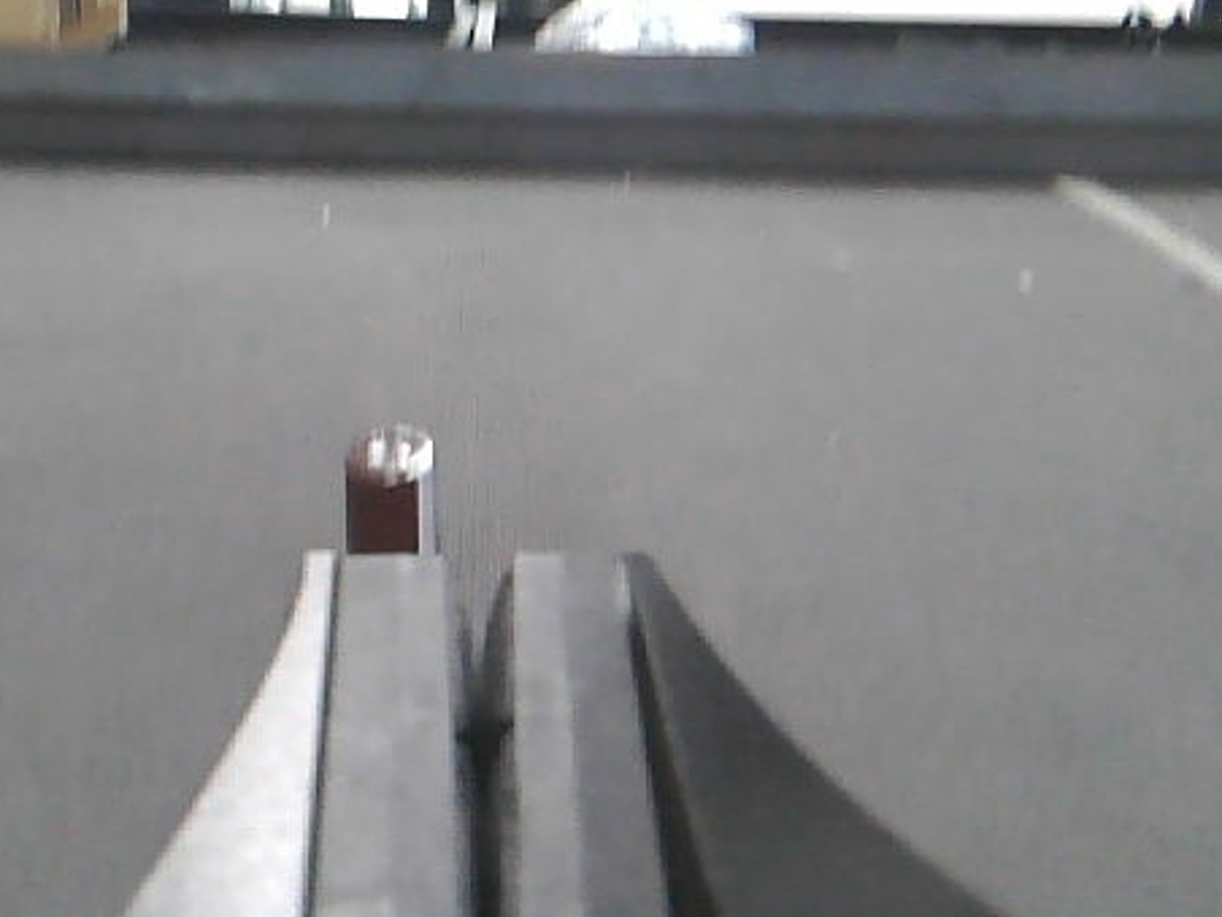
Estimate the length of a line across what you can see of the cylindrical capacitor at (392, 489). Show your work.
Physical span ≈ 2.7 cm
Opposite edges: (347, 489), (431, 489)
Span in pixels = 431 - 347 = 84 px
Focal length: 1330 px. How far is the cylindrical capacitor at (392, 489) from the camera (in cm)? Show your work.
Distance = focal length * physical span / span in pixels = 1330 * 2.7 / 84 = 42.8 cm
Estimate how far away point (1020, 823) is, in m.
0.339
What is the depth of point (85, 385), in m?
0.578
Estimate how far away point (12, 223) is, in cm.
78.5
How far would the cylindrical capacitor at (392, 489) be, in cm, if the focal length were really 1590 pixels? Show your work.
Distance = focal length * physical span / span in pixels = 1590 * 2.7 / 84 = 51.1 cm
